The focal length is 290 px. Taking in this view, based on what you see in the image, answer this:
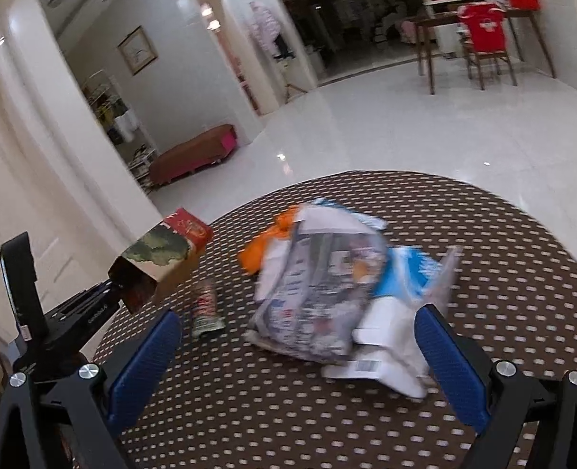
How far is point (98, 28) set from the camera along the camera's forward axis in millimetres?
2435

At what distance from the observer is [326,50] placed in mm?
4656

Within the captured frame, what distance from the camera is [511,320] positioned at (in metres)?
0.156

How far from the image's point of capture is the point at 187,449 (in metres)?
0.184

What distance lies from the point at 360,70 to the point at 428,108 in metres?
2.367

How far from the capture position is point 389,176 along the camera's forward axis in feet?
1.147

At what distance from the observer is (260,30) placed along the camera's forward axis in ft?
11.475

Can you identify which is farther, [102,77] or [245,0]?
[245,0]

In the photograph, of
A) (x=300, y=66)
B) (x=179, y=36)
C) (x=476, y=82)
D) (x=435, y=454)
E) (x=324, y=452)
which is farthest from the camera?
(x=300, y=66)

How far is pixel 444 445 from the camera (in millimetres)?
121

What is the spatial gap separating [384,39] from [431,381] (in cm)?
578.1

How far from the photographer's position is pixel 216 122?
3215 mm

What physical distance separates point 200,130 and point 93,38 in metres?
2.085

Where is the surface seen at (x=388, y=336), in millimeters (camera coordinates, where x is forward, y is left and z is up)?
(171, -62, -65)

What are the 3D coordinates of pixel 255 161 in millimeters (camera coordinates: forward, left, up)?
(2712, 312, 687)

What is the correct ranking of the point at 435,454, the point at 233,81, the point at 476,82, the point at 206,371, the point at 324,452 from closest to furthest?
the point at 435,454 → the point at 324,452 → the point at 206,371 → the point at 476,82 → the point at 233,81

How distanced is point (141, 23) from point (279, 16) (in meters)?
2.063

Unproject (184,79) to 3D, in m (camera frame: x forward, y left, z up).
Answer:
(2.907, 1.216, 1.776)

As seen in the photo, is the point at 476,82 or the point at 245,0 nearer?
the point at 476,82

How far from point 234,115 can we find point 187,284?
3.158 m

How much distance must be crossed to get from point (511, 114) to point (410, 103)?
99.1 centimetres

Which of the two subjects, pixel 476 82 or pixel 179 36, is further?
pixel 179 36

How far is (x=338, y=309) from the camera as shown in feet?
0.666
